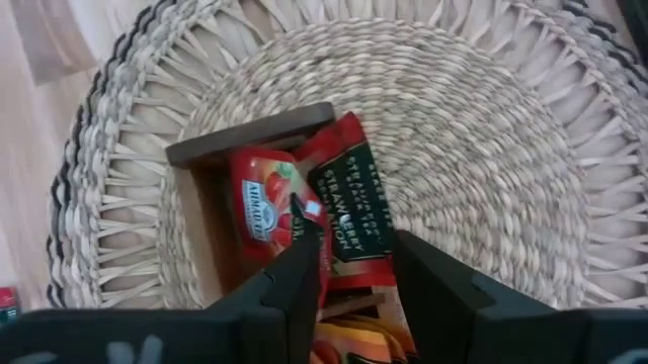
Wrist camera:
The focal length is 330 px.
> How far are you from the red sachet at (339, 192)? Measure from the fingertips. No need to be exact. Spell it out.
two centimetres
